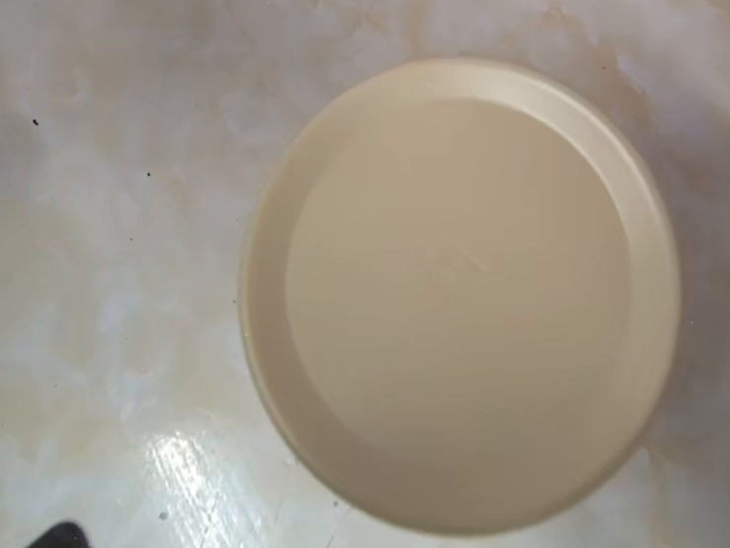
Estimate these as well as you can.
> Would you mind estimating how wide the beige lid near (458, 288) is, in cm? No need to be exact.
8 centimeters
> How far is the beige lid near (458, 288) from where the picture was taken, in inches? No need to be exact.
5 inches
